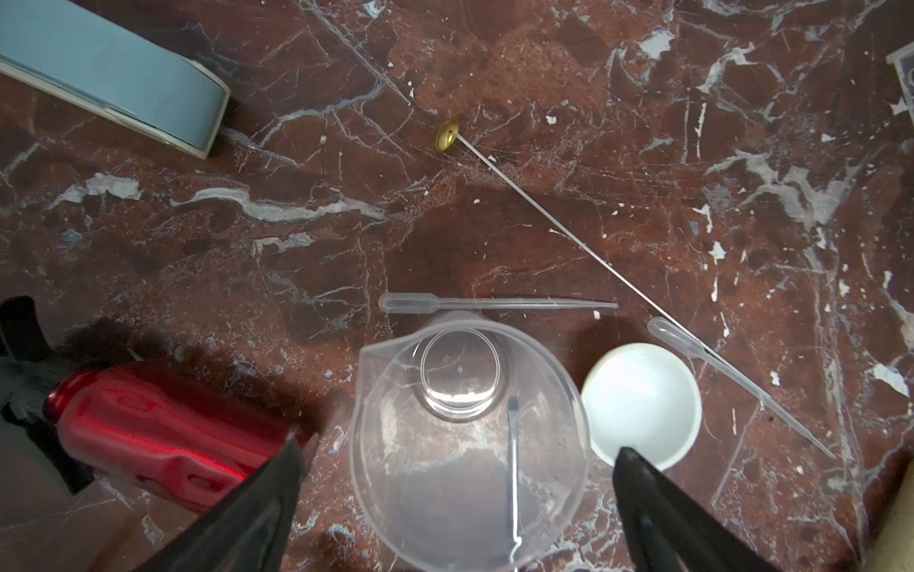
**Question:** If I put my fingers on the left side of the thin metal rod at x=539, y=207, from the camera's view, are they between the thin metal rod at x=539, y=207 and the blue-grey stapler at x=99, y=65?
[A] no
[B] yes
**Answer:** [B]

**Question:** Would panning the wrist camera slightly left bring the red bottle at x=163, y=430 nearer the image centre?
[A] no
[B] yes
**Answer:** [B]

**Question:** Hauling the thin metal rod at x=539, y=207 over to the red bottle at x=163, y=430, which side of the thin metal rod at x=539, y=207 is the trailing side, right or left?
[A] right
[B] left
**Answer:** [A]

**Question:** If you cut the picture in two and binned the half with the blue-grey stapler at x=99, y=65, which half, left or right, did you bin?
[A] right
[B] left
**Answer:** [B]

